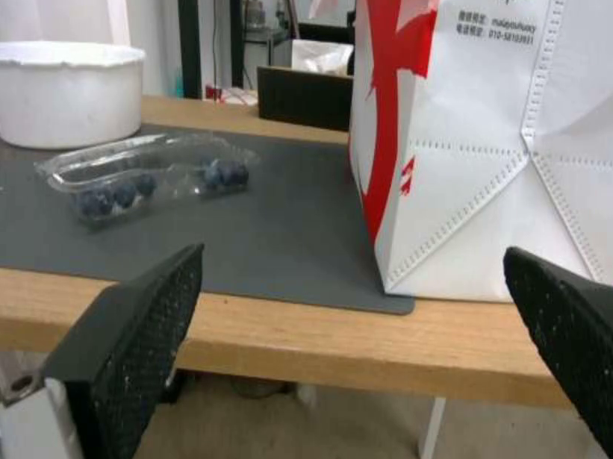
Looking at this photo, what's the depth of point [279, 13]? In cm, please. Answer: about 257.9 cm
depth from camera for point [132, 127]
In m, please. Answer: about 0.584 m
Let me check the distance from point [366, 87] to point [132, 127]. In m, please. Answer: about 0.415 m
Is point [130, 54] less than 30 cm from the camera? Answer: no
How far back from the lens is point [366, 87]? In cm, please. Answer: about 33.5 cm
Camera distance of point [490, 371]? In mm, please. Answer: about 229 mm
